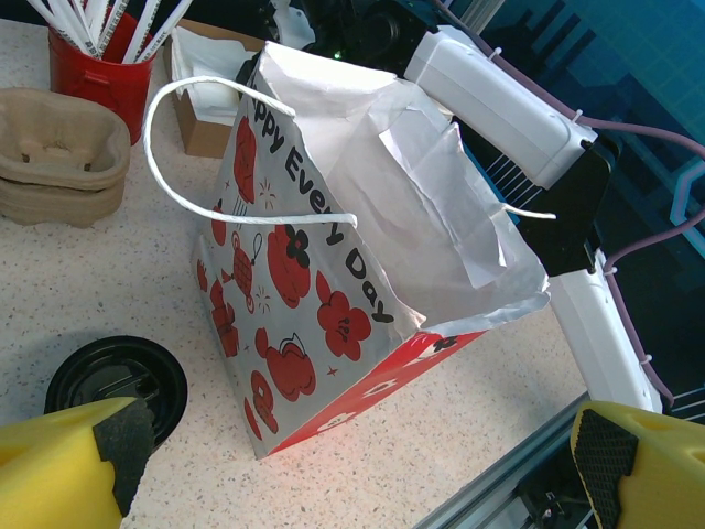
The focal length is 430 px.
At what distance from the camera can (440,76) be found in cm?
40.0

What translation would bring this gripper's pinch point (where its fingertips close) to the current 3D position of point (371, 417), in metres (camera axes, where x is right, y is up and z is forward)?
(0.019, -0.129, 0.362)

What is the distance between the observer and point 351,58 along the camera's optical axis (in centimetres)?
43.1

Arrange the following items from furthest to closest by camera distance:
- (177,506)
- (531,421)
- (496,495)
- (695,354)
(695,354)
(531,421)
(496,495)
(177,506)

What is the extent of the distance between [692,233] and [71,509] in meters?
0.839

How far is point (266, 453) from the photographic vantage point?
1.183 feet

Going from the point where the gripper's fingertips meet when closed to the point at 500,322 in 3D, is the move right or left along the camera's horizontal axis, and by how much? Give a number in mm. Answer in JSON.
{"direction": "right", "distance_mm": 78}

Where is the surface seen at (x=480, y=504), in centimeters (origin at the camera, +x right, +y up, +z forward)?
(13.9, -26.0, 45.9)

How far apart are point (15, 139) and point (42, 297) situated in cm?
13.7

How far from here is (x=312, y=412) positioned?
0.938ft

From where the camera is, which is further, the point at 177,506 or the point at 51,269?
the point at 51,269

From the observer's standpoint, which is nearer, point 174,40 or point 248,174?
point 248,174

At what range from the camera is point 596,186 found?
1.159ft

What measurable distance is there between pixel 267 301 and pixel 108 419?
225mm

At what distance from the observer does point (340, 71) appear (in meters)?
0.308

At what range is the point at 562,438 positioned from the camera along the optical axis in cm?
57.4

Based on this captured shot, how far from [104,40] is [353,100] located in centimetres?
30.3

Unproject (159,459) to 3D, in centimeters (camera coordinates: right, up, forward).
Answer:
(-15.5, -15.6, 34.1)

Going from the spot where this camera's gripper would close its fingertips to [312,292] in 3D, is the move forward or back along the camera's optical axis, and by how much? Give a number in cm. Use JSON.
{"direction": "forward", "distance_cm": 16.6}

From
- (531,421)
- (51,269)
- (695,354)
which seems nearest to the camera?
(51,269)

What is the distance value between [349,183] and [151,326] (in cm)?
22.8

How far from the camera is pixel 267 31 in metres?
0.709

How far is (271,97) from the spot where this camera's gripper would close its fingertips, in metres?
0.208

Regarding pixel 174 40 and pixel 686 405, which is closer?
pixel 174 40

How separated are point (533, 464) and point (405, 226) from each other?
0.366 m

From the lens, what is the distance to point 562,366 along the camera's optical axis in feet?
2.177

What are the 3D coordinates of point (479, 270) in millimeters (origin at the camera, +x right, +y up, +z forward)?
(90, -5, 304)
